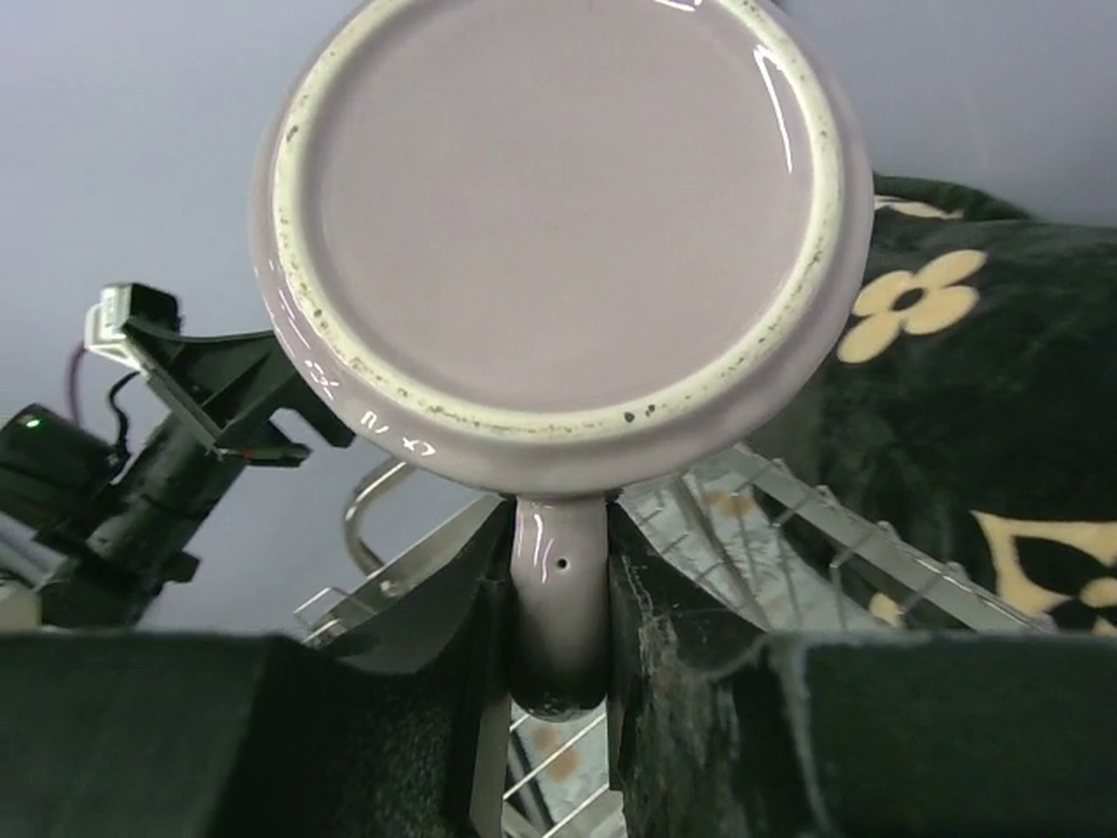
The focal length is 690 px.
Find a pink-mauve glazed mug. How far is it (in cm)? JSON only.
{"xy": [561, 231], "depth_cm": 10.7}
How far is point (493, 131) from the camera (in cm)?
11.2
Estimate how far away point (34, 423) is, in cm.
39.5
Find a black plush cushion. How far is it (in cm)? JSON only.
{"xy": [952, 419], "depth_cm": 46.8}
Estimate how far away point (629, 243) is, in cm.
10.7
